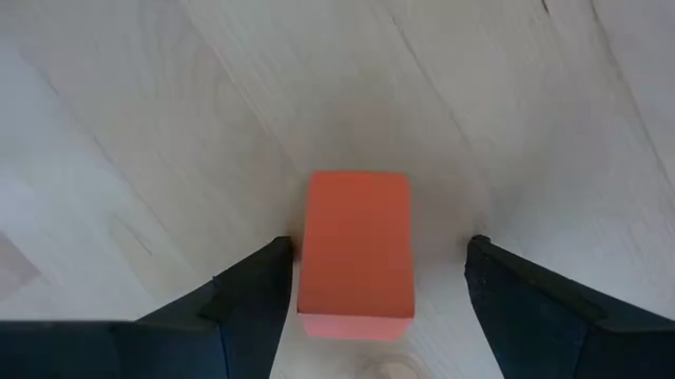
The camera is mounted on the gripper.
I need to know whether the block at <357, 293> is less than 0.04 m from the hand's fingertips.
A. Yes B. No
A

